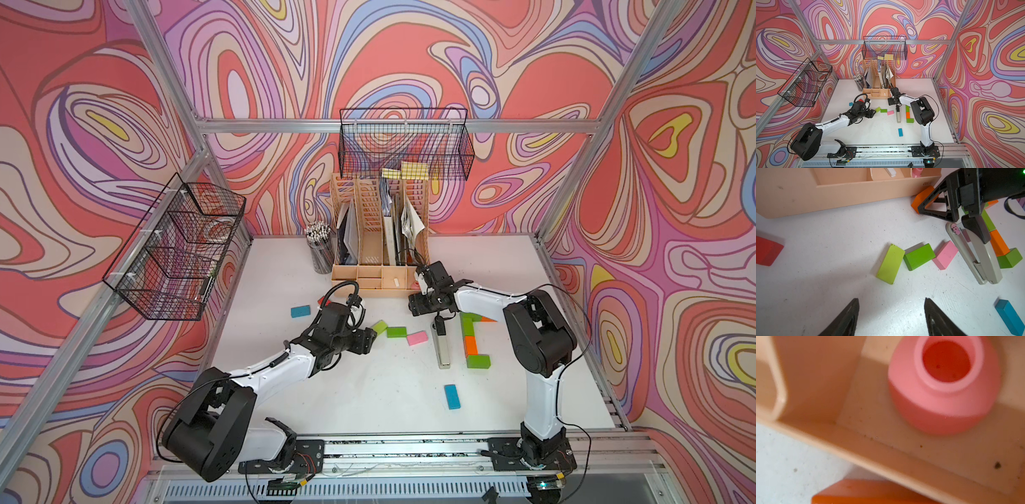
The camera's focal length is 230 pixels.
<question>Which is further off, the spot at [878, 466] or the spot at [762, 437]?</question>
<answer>Ranking the spot at [878, 466] and the spot at [762, 437] by depth, the farther comes out as the spot at [762, 437].</answer>
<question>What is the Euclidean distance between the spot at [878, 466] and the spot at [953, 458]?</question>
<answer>The vector from the spot at [878, 466] to the spot at [953, 458] has a length of 0.044m.</answer>
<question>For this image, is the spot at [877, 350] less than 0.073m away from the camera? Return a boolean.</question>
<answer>False</answer>
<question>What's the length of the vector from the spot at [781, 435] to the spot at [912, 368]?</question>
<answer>The real-world distance between the spot at [781, 435] and the spot at [912, 368] is approximately 0.081m.</answer>
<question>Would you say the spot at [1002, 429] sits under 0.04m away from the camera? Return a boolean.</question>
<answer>False</answer>
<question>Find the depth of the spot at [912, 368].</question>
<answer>From the lens, the spot at [912, 368] is about 0.075m away.</answer>
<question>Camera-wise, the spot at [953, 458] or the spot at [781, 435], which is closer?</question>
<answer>Of the spot at [953, 458] and the spot at [781, 435], the lower depth value goes to the spot at [953, 458].</answer>
